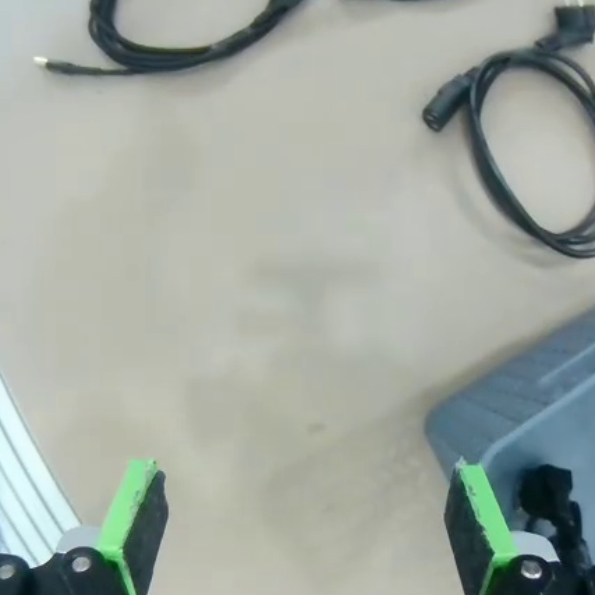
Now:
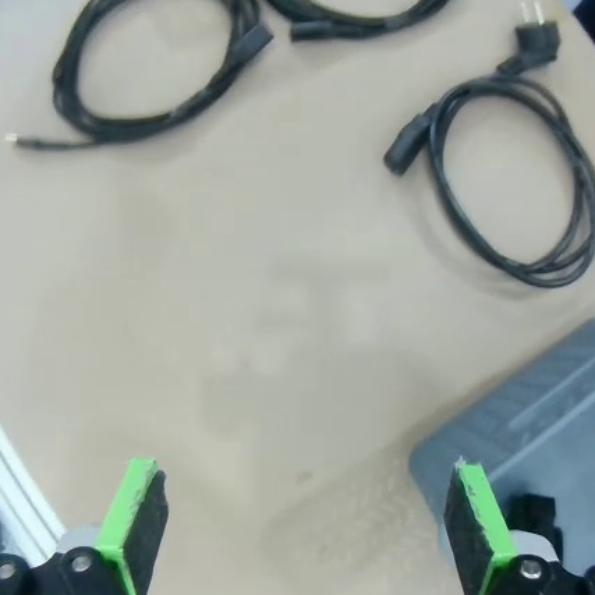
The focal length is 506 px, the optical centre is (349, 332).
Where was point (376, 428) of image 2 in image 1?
[394, 384]
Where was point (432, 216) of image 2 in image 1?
[465, 175]
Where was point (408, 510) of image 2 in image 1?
[419, 475]
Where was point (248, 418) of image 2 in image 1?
[261, 363]
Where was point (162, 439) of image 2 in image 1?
[167, 380]
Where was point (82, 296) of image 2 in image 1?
[98, 223]
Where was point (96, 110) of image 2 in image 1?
[132, 39]
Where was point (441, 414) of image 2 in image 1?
[460, 376]
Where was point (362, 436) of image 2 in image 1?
[379, 392]
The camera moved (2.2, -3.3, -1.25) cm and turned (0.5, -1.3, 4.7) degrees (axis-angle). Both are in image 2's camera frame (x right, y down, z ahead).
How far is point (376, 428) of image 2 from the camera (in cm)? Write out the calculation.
Same point in image 1: (394, 384)
Lens distortion: small
With the camera's turn undone = (394, 384) rotated by (-0.5, 1.3, -4.7) degrees = (410, 384)
Shift in y = 384 - 428 = -44 px
Pixels from centre = 384 - 332 = 52 px
Depth = (focal length * move down - pixels from centre * move ahead) / shift = (506 * (-3.3) - 52 * (-1.25)) / (-44) = (-1669.8 - (-65)) / (-44) = -1604.8 / (-44) = 36.5 cm
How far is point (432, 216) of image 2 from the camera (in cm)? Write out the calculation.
Same point in image 1: (465, 175)
Lens distortion: too large to triangulate
Depth ~ 35.8 cm
